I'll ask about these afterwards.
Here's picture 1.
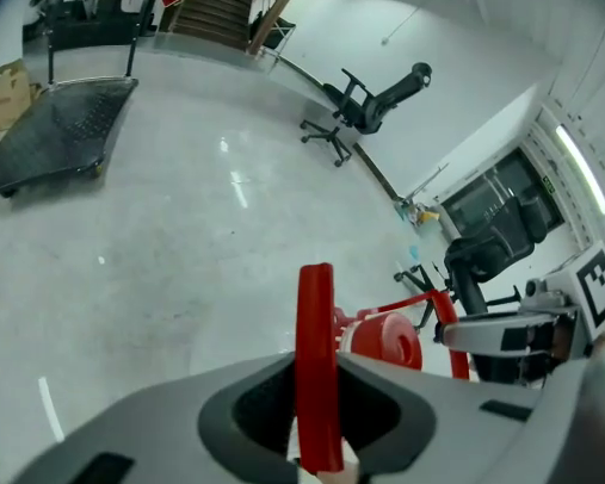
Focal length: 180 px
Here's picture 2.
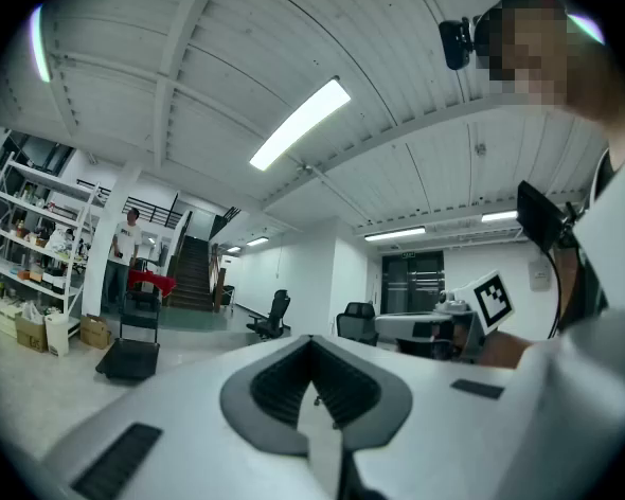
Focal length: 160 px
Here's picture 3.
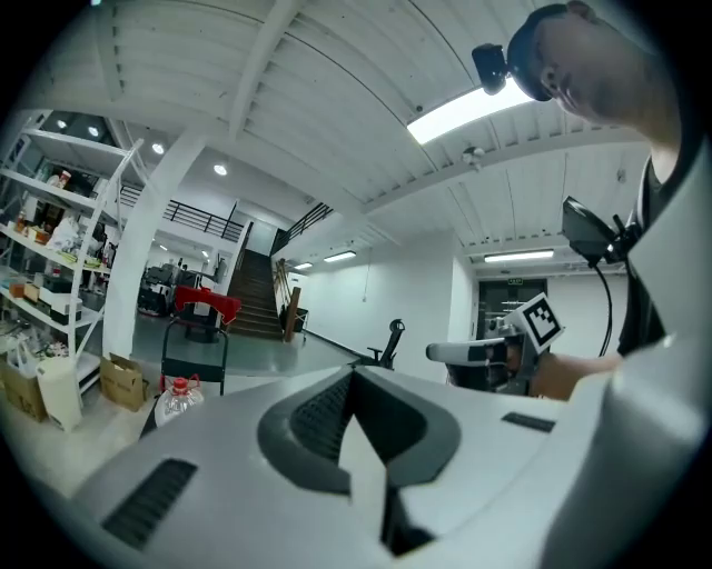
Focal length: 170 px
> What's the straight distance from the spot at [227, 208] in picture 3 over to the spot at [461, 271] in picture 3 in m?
8.72
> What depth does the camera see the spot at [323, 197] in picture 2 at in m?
2.77
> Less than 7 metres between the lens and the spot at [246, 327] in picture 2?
Yes.
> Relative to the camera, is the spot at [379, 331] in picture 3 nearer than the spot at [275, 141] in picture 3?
No.
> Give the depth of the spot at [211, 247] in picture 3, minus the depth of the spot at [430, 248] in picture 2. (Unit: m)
1.64
